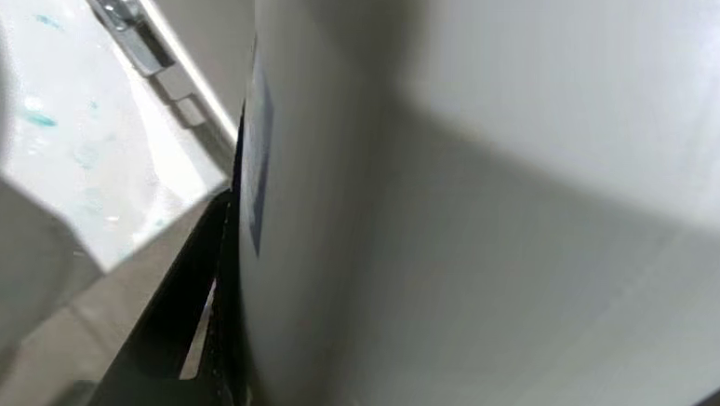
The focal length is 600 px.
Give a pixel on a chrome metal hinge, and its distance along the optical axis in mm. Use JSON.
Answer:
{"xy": [126, 11], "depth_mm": 346}

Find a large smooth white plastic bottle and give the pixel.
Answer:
[553,211]

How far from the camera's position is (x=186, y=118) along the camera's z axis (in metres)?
0.39

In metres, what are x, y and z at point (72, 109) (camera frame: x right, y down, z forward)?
(-0.170, -0.055, 0.346)

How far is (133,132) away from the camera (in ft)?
1.21

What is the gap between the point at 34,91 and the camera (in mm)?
333

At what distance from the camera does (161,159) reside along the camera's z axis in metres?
0.38

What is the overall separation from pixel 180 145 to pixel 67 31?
0.09 meters

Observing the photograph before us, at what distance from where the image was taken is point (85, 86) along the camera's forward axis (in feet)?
1.15

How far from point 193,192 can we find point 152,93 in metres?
0.07

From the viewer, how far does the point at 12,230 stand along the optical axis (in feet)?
1.17

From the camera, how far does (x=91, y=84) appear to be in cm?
35.3

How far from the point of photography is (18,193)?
0.35m

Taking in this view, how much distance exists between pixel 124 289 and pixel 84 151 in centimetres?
9.4

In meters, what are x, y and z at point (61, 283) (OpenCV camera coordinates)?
(-0.192, 0.051, 0.369)

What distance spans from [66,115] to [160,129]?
5.8 cm
